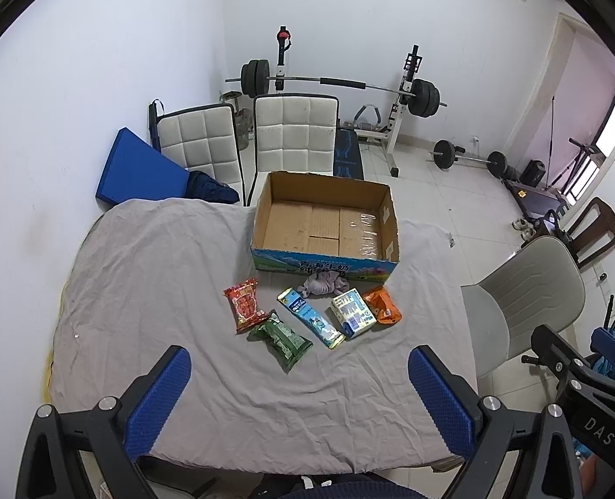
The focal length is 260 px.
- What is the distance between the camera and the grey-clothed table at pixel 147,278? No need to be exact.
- 53 cm
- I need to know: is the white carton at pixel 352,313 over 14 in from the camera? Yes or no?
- Yes
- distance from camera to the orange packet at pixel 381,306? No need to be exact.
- 52 cm
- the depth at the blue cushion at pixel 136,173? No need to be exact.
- 78 cm
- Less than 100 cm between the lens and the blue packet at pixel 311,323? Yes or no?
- Yes
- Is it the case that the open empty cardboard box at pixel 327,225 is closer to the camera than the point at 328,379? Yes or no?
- No
